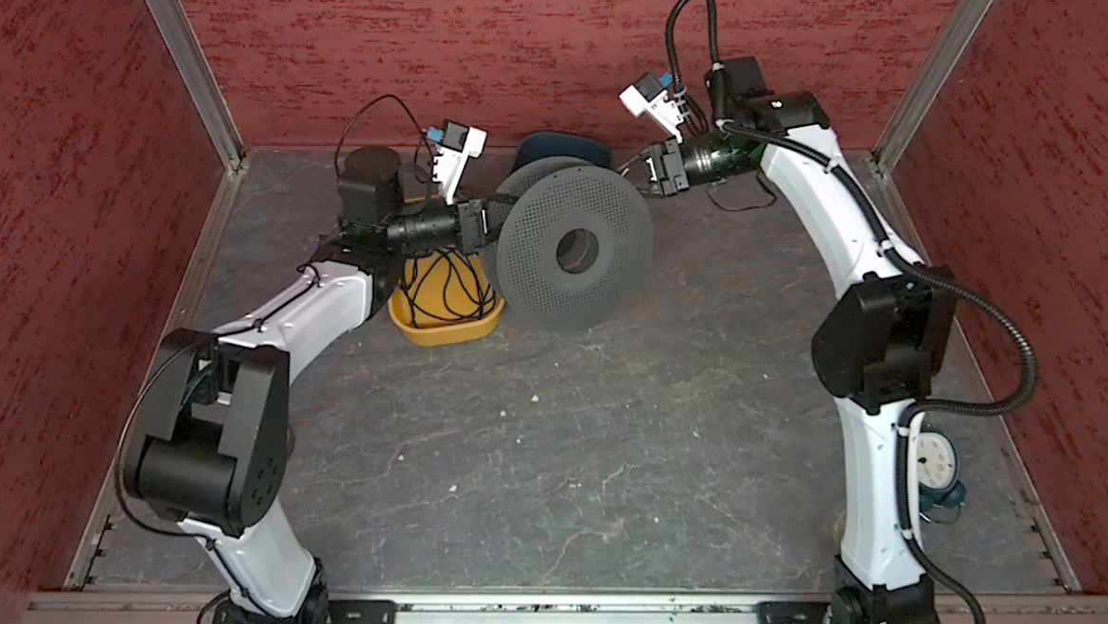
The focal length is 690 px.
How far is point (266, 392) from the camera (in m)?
0.48
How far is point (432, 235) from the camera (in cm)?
76.6
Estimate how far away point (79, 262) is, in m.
0.86
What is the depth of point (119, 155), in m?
0.95
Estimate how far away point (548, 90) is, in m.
1.16
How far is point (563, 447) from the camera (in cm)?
90.3
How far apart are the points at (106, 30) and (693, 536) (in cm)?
99.4
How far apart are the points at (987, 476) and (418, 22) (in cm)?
100.7
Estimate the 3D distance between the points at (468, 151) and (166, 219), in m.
0.59
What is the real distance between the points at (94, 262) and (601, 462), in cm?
70.9
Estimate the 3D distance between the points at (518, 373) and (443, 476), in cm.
17.2
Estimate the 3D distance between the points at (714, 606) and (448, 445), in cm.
37.1
